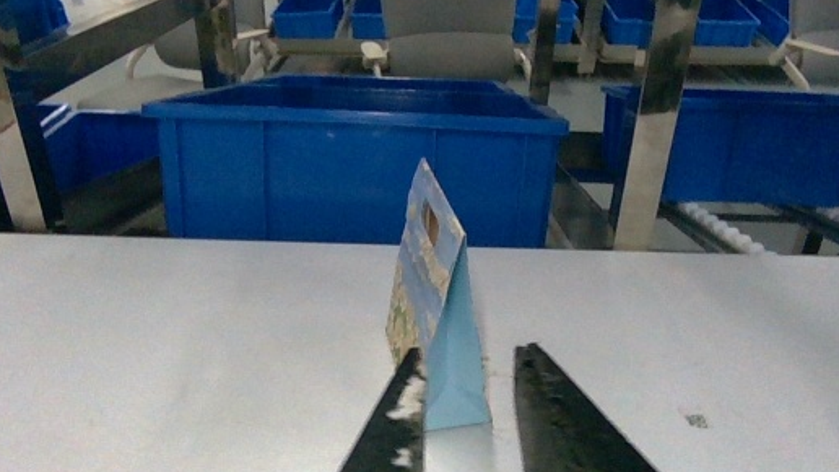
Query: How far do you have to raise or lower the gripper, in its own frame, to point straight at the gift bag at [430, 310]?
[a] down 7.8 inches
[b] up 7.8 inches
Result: a
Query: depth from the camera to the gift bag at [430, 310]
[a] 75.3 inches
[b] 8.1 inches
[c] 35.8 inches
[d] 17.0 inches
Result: d
